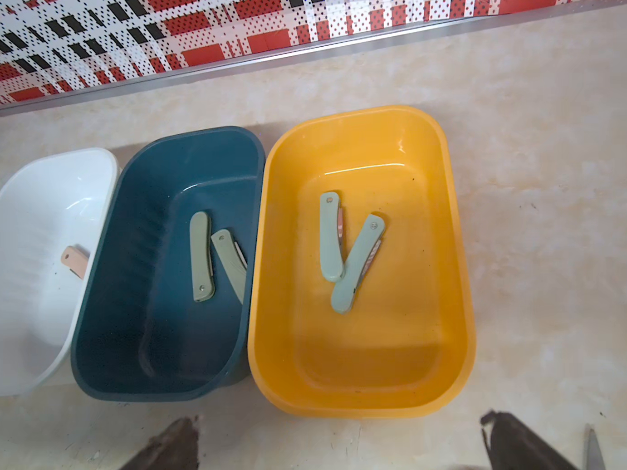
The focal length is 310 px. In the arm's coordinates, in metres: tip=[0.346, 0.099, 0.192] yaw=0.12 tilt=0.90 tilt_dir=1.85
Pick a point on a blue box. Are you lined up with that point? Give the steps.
Blue box: pixel (114, 330)
Spot straight below the gripper: (382, 427)
Error right in the image ~ -0.257 m
Error up in the image ~ 0.077 m
Image right, in the arm's axes = (cos(yaw), sin(yaw)) = (cos(0.12), sin(0.12)) = (0.993, 0.120)
Image up, in the arm's axes = (-sin(yaw), cos(yaw)) = (-0.120, 0.993)
Move = error right * image right + error up * image up = -0.257 * (0.993, 0.120) + 0.077 * (-0.120, 0.993) = (-0.264, 0.046) m
Target = tip + move = (0.346, 0.099) + (-0.264, 0.046) = (0.082, 0.145) m
Length of the move = sqrt((-0.264)**2 + 0.046**2) = 0.268 m
Lined up (within 0.02 m)? 0.268 >= 0.02, so no
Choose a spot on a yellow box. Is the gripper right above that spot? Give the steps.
Yellow box: pixel (455, 282)
Spot straight below the gripper: (382, 427)
Error right in the image ~ 0.064 m
Error up in the image ~ 0.095 m
Image right, in the arm's axes = (cos(yaw), sin(yaw)) = (cos(0.12), sin(0.12)) = (0.993, 0.120)
Image up, in the arm's axes = (-sin(yaw), cos(yaw)) = (-0.120, 0.993)
Move = error right * image right + error up * image up = 0.064 * (0.993, 0.120) + 0.095 * (-0.120, 0.993) = (0.052, 0.102) m
Target = tip + move = (0.346, 0.099) + (0.052, 0.102) = (0.398, 0.201) m
Length of the move = sqrt(0.052**2 + 0.102**2) = 0.114 m
Lined up (within 0.02 m)? 0.114 >= 0.02, so no
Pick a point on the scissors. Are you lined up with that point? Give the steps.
Scissors: pixel (591, 457)
Spot straight below the gripper: (382, 427)
Error right in the image ~ 0.152 m
Error up in the image ~ -0.016 m
Image right, in the arm's axes = (cos(yaw), sin(yaw)) = (cos(0.12), sin(0.12)) = (0.993, 0.120)
Image up, in the arm's axes = (-sin(yaw), cos(yaw)) = (-0.120, 0.993)
Move = error right * image right + error up * image up = 0.152 * (0.993, 0.120) + (-0.016) * (-0.120, 0.993) = (0.153, 0.002) m
Target = tip + move = (0.346, 0.099) + (0.153, 0.002) = (0.499, 0.101) m
Length of the move = sqrt(0.153**2 + 0.002**2) = 0.153 m
Lined up (within 0.02 m)? 0.153 >= 0.02, so no
